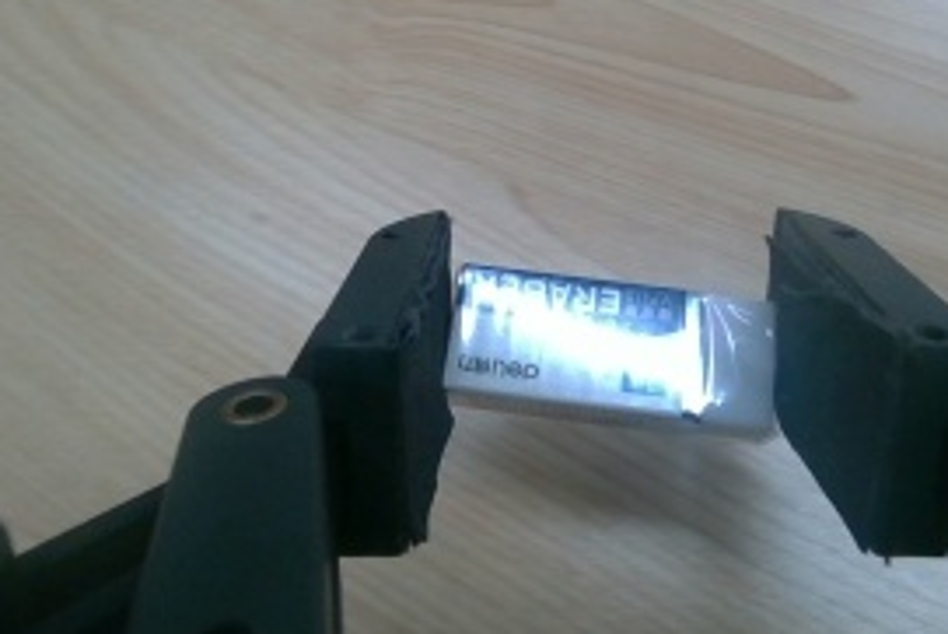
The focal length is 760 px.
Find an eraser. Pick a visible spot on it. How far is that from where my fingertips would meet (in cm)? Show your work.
Where the fingertips would meet: pixel (604, 271), depth ~ 11.2 cm
Eraser: pixel (599, 355), depth ~ 8.7 cm
Forward = object depth - fingertip depth = 8.7 - 11.2 = -2.5 cm
Right of the fingertips ~ -0.2 cm
Down from the fingertips ~ 0.8 cm
Total distance = sqrt(forward**2 + right**2 + down**2) = sqrt((-2.5)**2 + (-0.2)**2 + 0.8**2) = 2.6 cm
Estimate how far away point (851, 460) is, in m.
0.076
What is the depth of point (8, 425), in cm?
14.3
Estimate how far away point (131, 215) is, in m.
0.163
